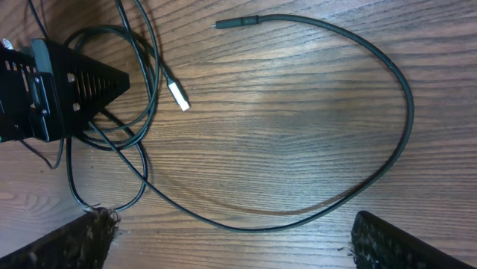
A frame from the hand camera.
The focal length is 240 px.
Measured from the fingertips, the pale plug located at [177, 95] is 7 in away.
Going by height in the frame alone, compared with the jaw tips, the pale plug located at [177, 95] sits higher.
